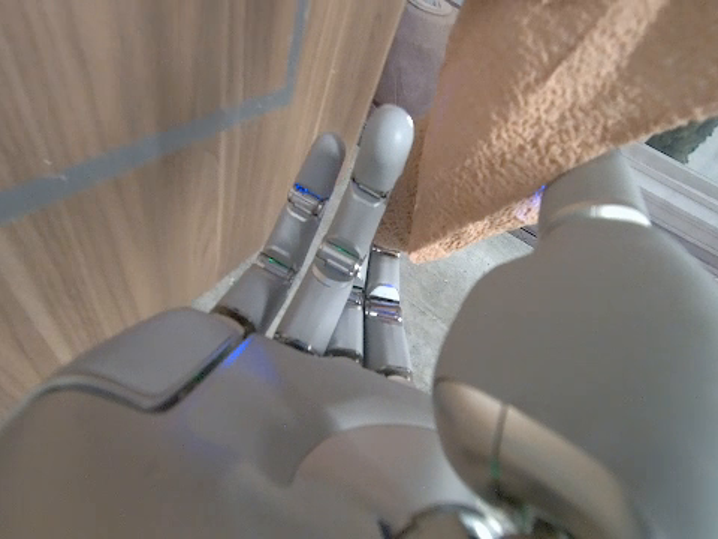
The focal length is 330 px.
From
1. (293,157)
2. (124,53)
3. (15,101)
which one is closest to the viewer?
(15,101)

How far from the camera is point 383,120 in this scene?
9.6 centimetres

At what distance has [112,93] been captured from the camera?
205 mm

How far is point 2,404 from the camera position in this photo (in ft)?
0.844

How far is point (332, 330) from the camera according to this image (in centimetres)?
11.2

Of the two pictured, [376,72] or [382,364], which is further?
[376,72]

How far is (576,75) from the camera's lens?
82 millimetres

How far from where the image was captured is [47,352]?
0.267 metres

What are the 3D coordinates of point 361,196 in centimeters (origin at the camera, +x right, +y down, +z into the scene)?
(0.1, -2.2, 10.9)

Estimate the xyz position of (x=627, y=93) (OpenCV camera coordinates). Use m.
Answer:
(0.064, -0.039, 0.080)

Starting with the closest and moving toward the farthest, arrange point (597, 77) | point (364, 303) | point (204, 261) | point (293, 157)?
point (597, 77) → point (364, 303) → point (204, 261) → point (293, 157)

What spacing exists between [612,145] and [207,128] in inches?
11.39

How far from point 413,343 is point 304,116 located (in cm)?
33.4

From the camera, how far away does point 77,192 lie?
21.8cm

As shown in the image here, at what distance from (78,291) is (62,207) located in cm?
7.5

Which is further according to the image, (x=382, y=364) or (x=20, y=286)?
(x=20, y=286)

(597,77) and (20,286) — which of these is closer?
(597,77)

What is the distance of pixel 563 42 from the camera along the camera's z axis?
0.082m

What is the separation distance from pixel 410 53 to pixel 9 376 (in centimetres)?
57.9

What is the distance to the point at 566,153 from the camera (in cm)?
8.7

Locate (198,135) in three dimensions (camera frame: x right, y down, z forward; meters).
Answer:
(-0.132, -0.101, 0.281)

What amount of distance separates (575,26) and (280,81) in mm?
308

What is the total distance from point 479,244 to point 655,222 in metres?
0.292
